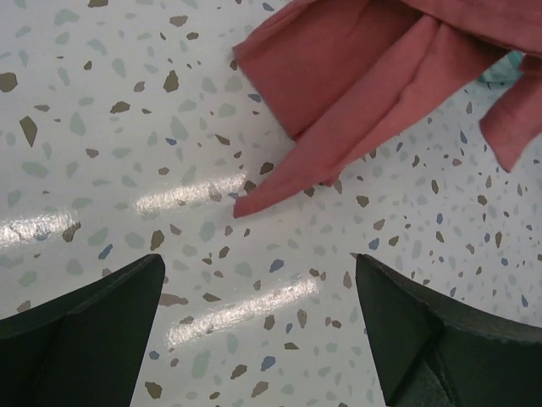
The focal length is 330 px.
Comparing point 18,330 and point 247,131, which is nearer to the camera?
point 18,330

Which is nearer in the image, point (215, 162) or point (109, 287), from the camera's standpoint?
point (109, 287)

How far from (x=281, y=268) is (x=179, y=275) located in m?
0.110

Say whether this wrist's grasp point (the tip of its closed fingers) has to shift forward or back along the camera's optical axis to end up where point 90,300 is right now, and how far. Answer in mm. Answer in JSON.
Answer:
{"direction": "back", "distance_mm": 57}

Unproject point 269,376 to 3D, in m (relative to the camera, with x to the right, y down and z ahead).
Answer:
(-0.007, 0.181, 0.349)

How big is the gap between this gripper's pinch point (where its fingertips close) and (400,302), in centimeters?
6.8

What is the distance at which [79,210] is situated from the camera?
0.298 meters

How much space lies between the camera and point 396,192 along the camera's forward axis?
1.444 ft

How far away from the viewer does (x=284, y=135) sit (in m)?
0.386

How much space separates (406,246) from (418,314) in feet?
1.241

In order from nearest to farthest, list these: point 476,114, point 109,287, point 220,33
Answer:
point 109,287
point 220,33
point 476,114

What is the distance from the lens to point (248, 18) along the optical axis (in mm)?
383

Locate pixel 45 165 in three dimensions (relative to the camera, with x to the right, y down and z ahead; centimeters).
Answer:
(-20.6, -3.6, 29.2)

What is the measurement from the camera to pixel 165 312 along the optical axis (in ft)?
1.040

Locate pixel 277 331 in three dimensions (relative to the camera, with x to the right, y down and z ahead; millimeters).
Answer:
(1, 136, 357)

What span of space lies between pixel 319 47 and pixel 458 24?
134 mm

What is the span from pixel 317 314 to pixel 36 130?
335 mm

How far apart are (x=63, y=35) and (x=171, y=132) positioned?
130mm

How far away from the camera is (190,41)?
0.354 m

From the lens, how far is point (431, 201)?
0.463m

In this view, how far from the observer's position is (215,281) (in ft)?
1.109

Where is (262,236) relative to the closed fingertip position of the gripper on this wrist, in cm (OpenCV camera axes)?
(-0.7, 0.9, 21.4)

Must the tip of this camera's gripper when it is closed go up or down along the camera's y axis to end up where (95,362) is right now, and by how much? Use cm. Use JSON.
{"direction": "down", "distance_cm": 1.9}

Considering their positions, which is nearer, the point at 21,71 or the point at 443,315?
the point at 443,315

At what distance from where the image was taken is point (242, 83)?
0.372 meters

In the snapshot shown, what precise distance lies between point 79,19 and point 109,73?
5.6 centimetres

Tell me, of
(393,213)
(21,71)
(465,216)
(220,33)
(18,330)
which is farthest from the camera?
(465,216)
